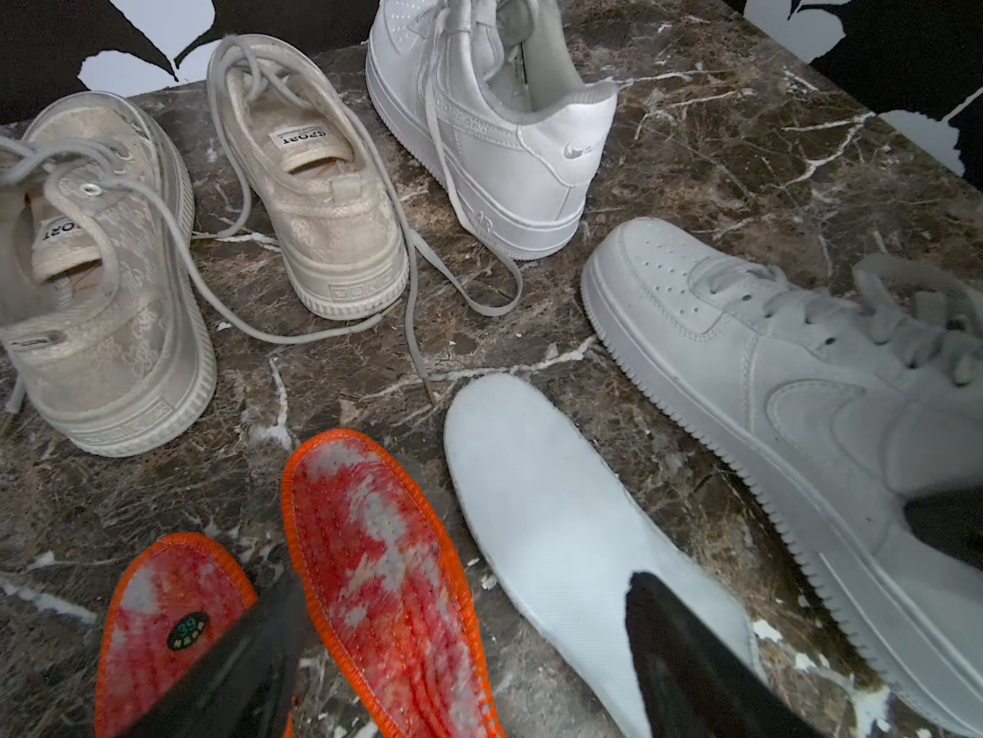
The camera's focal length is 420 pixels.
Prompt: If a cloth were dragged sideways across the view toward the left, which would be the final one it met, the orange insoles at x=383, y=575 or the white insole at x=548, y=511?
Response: the orange insoles

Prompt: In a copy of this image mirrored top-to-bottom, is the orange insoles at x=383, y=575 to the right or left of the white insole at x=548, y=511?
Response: left

